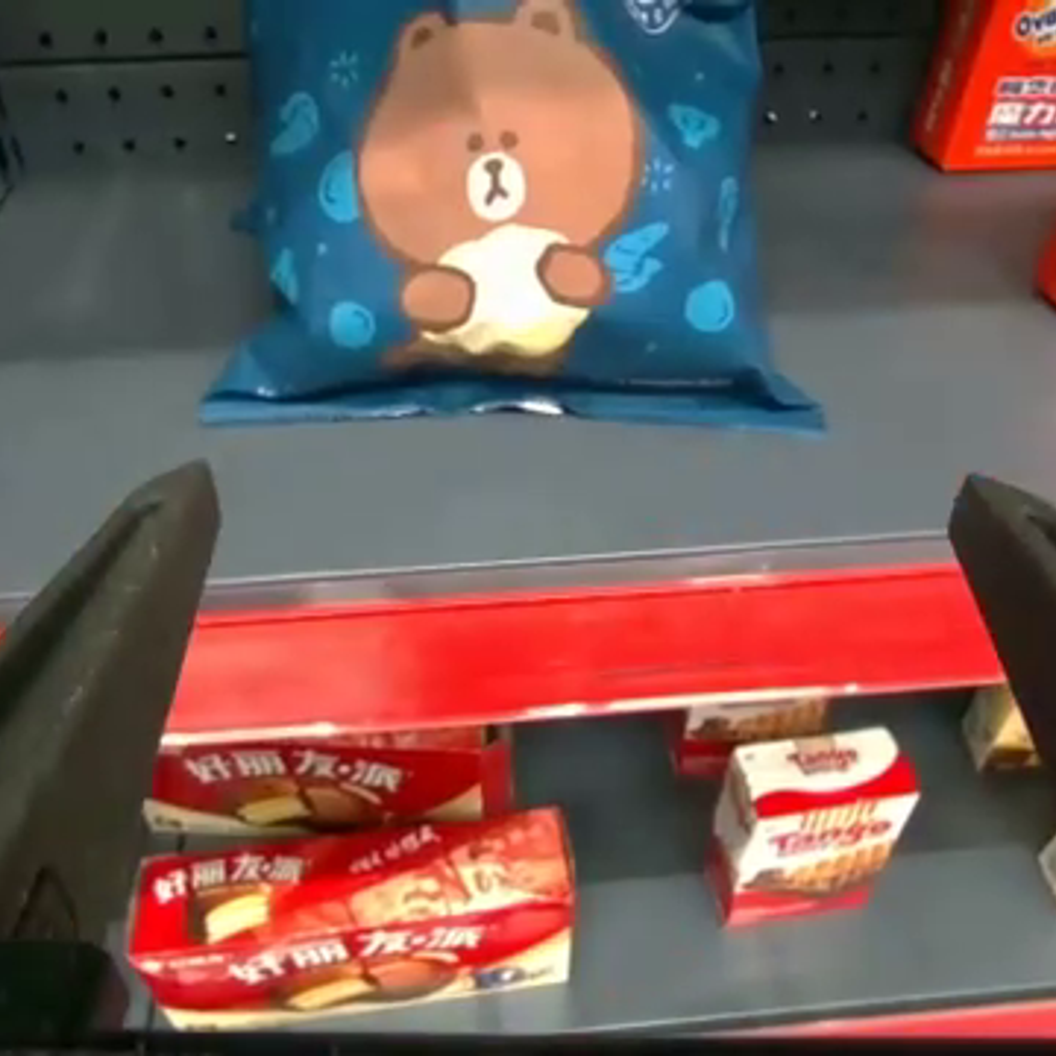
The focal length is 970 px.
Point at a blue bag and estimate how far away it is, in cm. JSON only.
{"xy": [500, 218], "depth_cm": 31.4}
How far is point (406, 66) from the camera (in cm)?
30.0
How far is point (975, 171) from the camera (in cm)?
52.0
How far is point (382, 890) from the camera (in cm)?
52.3
